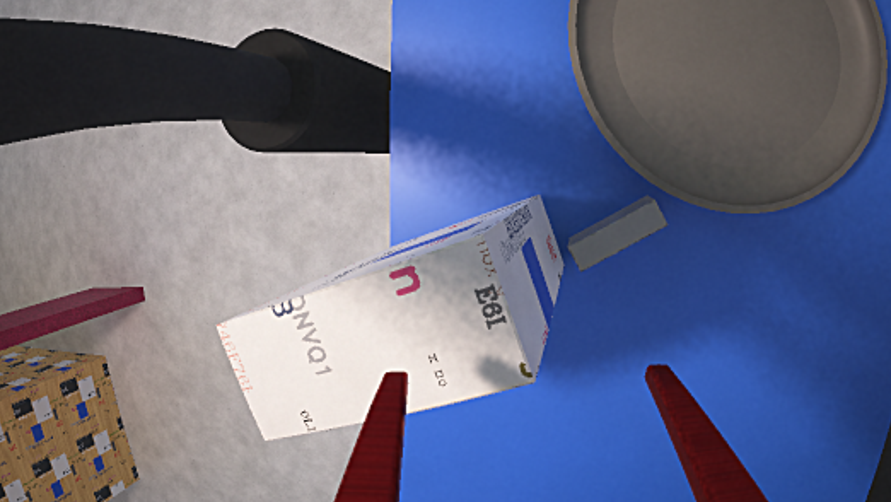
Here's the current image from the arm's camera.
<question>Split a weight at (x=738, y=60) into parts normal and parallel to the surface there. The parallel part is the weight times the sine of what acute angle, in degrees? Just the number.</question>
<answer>0</answer>
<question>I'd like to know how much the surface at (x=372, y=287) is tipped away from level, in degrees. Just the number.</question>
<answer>0</answer>
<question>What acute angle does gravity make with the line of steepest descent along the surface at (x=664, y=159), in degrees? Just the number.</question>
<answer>67</answer>
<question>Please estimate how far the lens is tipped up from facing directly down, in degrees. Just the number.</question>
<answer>17</answer>
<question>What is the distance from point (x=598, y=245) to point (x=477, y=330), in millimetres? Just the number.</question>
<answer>159</answer>
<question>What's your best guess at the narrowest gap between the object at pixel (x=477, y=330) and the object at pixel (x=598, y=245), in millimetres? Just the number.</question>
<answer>9</answer>
